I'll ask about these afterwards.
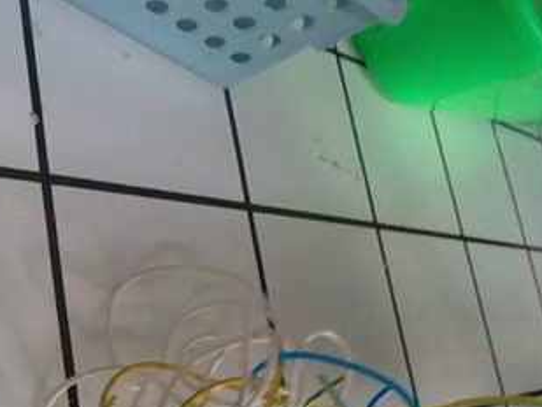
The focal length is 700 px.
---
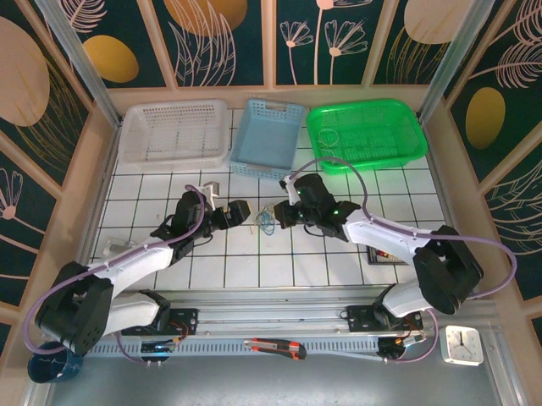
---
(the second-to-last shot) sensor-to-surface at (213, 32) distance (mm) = 271
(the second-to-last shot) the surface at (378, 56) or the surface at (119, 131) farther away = surface at (378, 56)
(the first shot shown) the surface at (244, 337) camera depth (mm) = 262
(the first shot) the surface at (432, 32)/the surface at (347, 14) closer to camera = surface at (347, 14)
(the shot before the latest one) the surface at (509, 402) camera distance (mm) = 416
